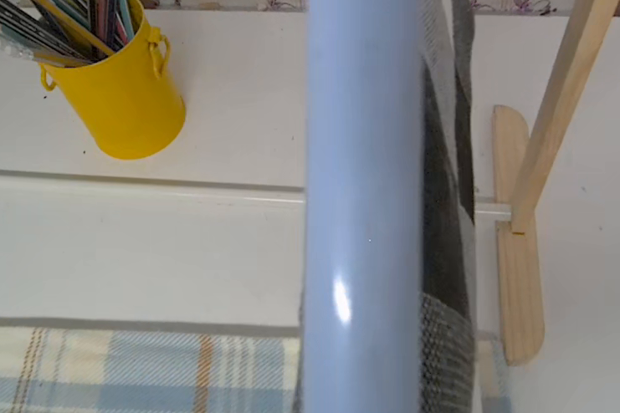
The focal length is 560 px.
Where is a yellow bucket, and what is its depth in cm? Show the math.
Pixel: (122, 93)
Endpoints: (83, 121), (169, 53)
Size in the image = sqrt((169 - 83)^2 + (121 - 53)^2) = 110 px
True size ≈ 9.4 cm
Distance from the camera = focal length * true size / size in the image = 560 * 9.4 / 110 = 47.9 cm
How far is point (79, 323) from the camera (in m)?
0.459
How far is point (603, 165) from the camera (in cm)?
50.3
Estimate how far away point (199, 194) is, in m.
0.511
